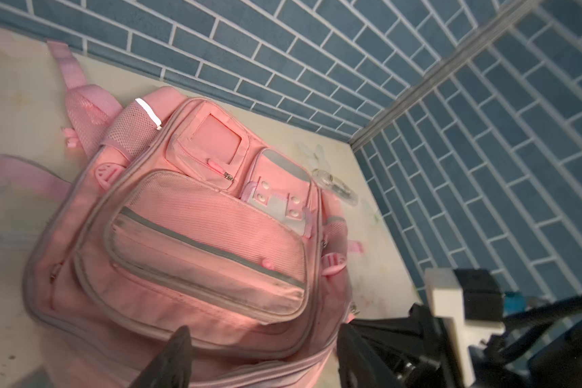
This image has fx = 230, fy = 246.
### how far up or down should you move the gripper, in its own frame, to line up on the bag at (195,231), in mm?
Shift 63 millimeters down.

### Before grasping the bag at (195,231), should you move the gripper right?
No

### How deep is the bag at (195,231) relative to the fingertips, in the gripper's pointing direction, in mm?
168 millimeters or so.

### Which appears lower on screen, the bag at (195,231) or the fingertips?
The fingertips are lower in the image.

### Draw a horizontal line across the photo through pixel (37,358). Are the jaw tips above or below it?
In the photo, the jaw tips are above pixel (37,358).

